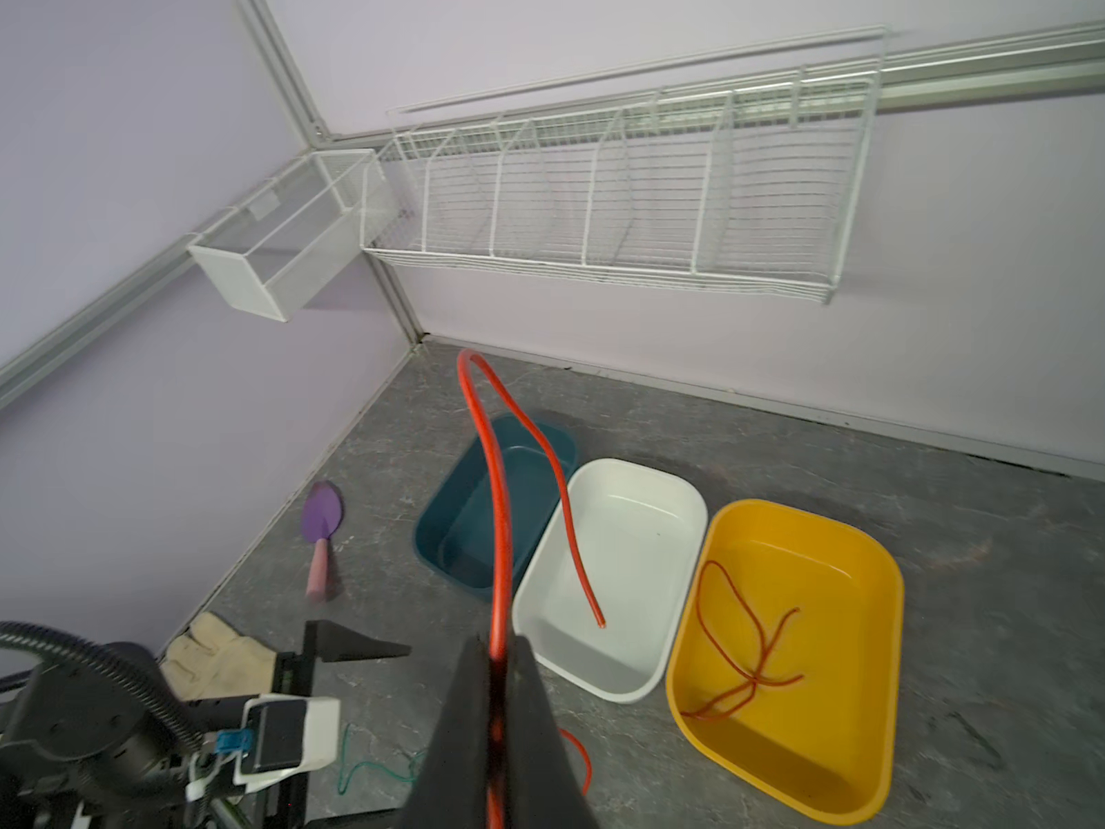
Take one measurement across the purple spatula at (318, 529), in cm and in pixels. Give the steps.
True size ~ 19.0 cm
Opposite edges: (306, 595), (328, 481)
Size in pixels = sqrt((328 - 306)**2 + (595 - 481)**2) = 116 px
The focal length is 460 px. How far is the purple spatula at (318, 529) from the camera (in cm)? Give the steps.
Depth = focal length * true size / size in pixels = 460 * 19.0 / 116 = 75.3 cm
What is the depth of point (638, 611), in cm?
53.4
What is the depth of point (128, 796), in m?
0.27
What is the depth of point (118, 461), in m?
0.65
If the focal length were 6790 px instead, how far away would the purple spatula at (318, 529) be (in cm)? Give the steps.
Depth = focal length * true size / size in pixels = 6790 * 19.0 / 116 = 1112.2 cm
